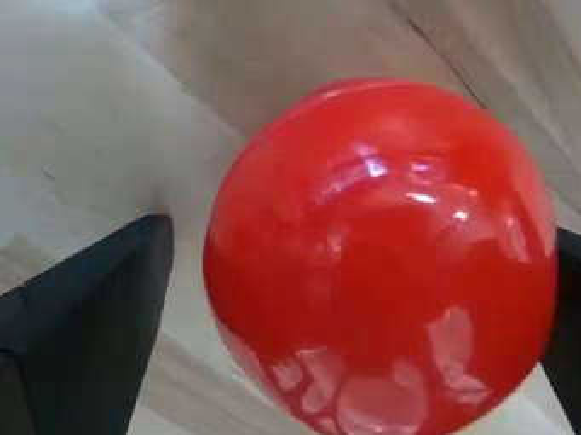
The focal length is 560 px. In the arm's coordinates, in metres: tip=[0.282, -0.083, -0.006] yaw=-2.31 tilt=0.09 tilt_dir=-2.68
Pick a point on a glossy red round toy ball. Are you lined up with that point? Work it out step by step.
Glossy red round toy ball: pixel (380, 260)
Going straight down, the gripper lands at: (351, 238)
Offset right in the image ≈ -0.003 m
Offset up in the image ≈ 0.019 m, ignoring height (the point only appears below the landing spot because of the viewpoint)
Image right, in the arm's axes = (cos(yaw), sin(yaw)) = (cos(-2.31), sin(-2.31)) = (-0.674, -0.739)
Image up, in the arm's axes = (-sin(yaw), cos(yaw)) = (0.739, -0.674)
Move = offset right * image right + offset up * image up = -0.003 * (-0.674, -0.739) + 0.019 * (0.739, -0.674) = (0.016, -0.011) m
New position = tip + move = (0.282, -0.083) + (0.016, -0.011) = (0.298, -0.094) m
Length of the move = sqrt(0.016^2 + (-0.011)^2) = 0.019 m
Lined up (within 0.02 m)? 0.019 < 0.02, so yes
